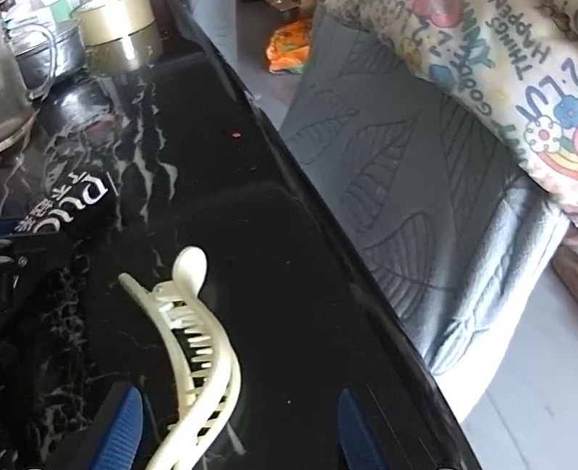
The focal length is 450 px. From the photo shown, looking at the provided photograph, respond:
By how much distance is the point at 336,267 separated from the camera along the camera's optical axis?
0.19 metres

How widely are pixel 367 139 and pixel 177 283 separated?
309 mm

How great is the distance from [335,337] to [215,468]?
0.211 ft

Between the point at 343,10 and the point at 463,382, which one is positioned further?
the point at 463,382

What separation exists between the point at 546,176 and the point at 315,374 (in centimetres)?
17.5

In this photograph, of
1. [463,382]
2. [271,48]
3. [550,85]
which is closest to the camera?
[550,85]

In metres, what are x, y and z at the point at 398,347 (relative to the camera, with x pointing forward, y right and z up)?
(0.158, 0.041, -0.041)

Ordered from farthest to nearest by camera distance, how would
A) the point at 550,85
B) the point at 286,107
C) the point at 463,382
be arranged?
the point at 286,107 → the point at 463,382 → the point at 550,85

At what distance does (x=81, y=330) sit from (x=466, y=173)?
275 millimetres

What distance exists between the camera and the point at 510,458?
2.393 ft

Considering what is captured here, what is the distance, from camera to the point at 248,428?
0.14 m

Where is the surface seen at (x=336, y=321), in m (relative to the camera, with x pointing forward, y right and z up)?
(0.167, 0.018, -0.033)

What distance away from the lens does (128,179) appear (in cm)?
25.1

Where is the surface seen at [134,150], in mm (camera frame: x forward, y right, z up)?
(276, -99, 56)

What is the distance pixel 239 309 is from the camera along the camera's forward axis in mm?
175

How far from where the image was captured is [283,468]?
0.415 ft

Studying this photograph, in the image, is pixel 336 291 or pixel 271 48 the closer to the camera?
pixel 336 291

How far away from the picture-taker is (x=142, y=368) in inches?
6.22

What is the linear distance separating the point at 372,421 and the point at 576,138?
19.1cm

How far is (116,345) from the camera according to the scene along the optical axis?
0.17 metres

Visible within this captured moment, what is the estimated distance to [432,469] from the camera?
0.250 ft

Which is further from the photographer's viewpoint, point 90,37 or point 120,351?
point 90,37

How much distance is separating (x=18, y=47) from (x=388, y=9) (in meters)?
0.33
